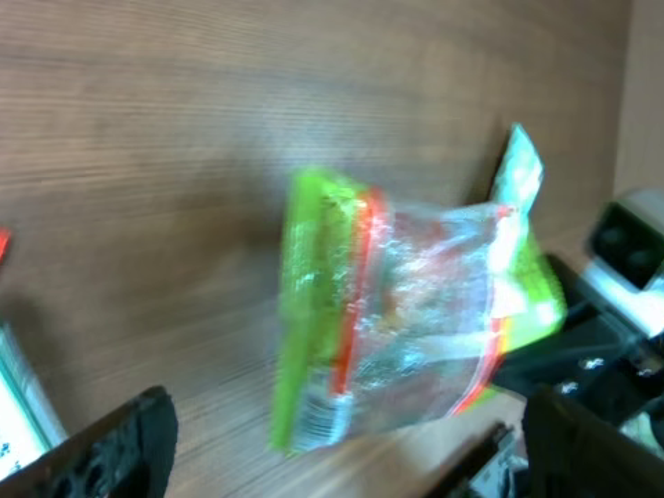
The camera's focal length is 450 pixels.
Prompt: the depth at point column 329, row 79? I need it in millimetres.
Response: Close to 296 mm.

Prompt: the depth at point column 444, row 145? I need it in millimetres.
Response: Close to 394 mm.

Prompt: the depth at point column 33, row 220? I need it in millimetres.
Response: Close to 197 mm.

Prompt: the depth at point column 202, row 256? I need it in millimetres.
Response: Close to 253 mm.

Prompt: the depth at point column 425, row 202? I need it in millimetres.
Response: Close to 387 mm.

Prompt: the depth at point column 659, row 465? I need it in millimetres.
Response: Close to 60 mm.

